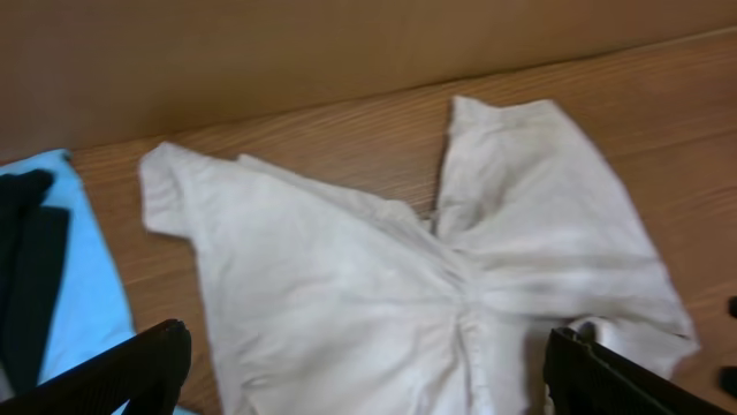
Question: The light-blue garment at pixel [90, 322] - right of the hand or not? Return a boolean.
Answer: false

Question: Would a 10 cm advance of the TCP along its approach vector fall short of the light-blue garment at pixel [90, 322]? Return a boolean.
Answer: true

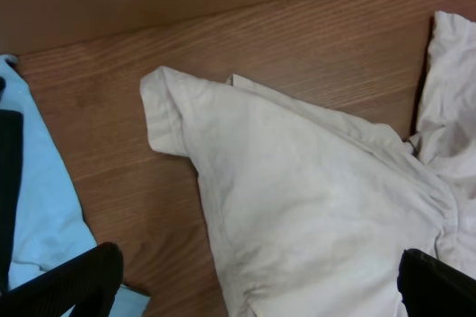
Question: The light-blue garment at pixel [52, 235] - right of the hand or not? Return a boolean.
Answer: false

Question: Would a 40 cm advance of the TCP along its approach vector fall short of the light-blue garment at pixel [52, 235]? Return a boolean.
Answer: false

